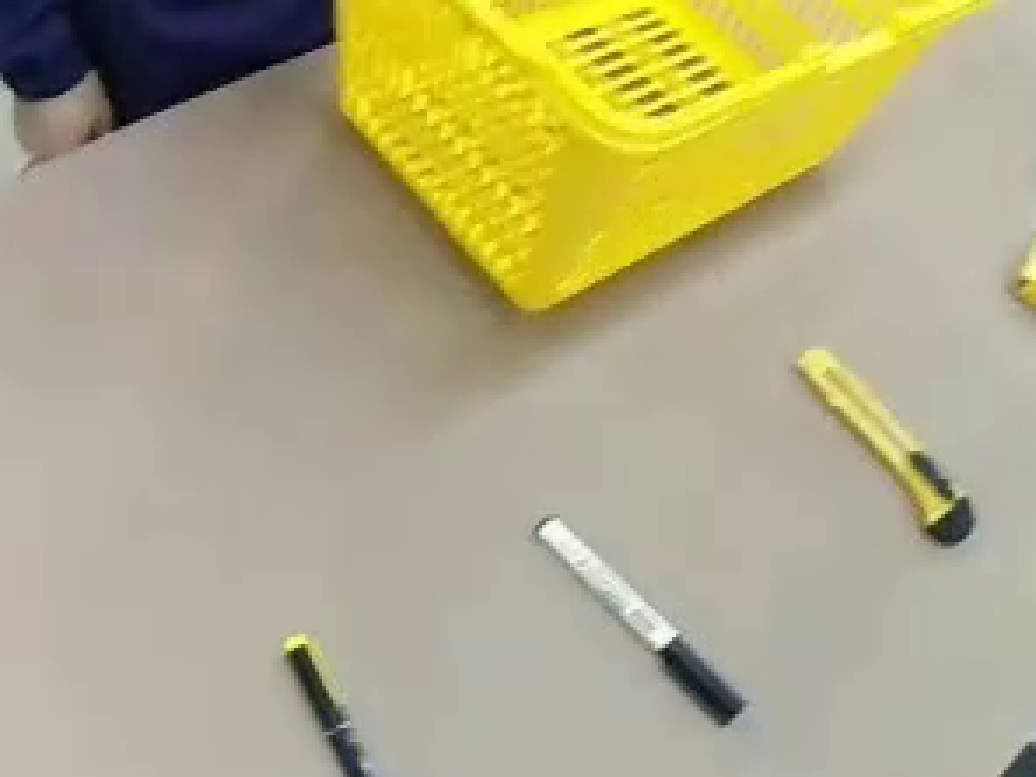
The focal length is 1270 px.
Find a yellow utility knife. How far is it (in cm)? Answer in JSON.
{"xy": [943, 509], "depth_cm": 72.7}
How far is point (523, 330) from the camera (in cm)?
69.4
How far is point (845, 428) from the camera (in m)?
0.745
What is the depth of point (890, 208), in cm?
85.8
